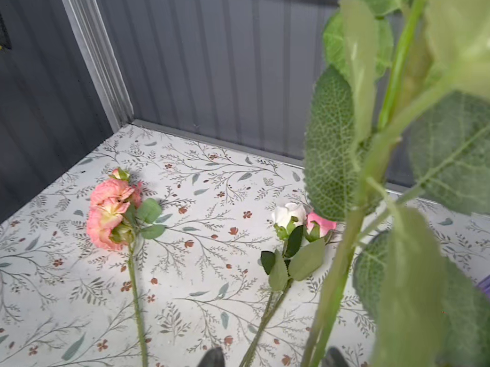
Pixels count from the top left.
How far ahead of the fingertips is the green stem seen at (138, 313), measured along the gripper's pointing direction?
[A] 24.8 centimeters
[B] 11.4 centimeters
[C] 54.0 centimeters
[D] 117.8 centimeters
Answer: A
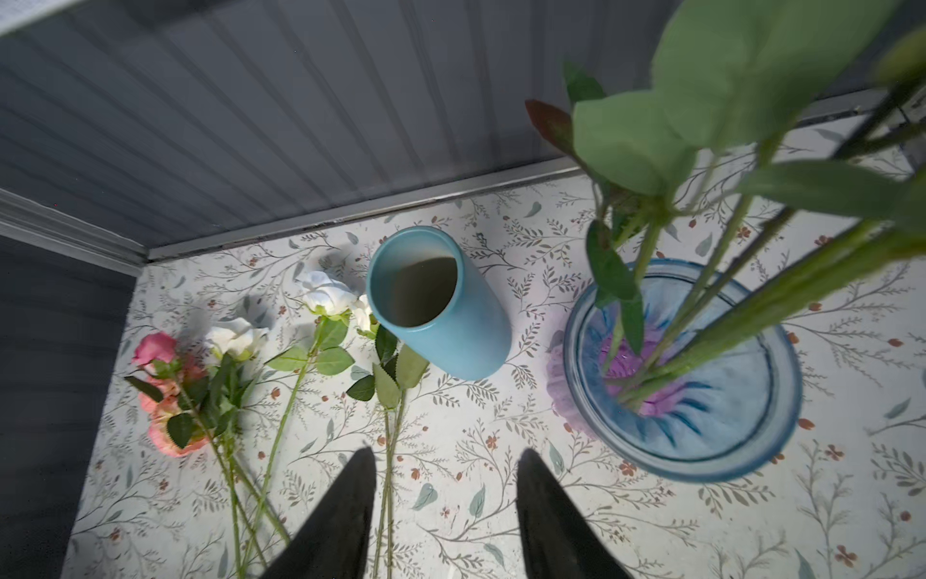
How far ahead of the fingertips is the blue vase seen at (464, 340), measured along the gripper's pointing direction?
[A] 6.4 centimeters
[B] 14.0 centimeters
Answer: B
